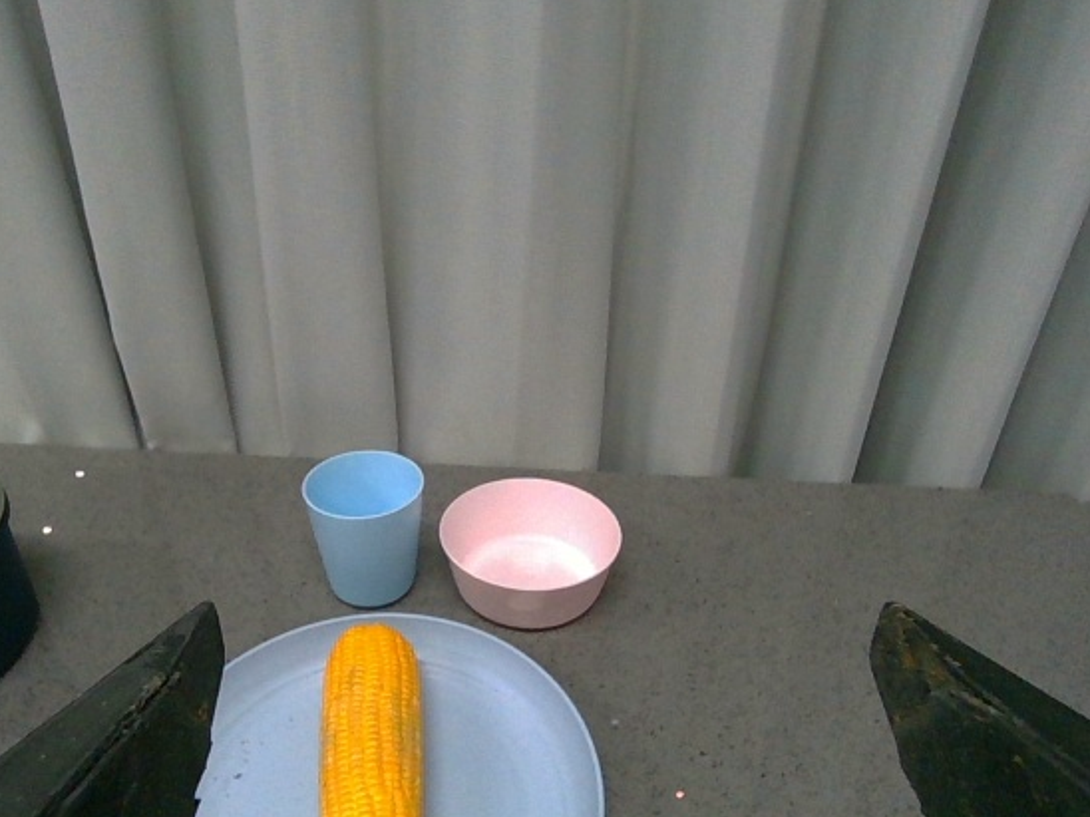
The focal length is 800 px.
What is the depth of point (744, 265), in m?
0.576
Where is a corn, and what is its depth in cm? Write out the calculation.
Position in the image: (372, 760)
Edge pixels: (321, 767), (422, 767)
Apparent size = 422 - 321 = 101 px
Real size ≈ 4.8 cm
Depth = focal length × real size / apparent size = 800 × 4.8 / 101 = 38.0 cm
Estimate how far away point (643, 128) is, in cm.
56.0
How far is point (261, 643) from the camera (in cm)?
50.4
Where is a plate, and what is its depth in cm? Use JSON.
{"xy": [506, 794], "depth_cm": 39.9}
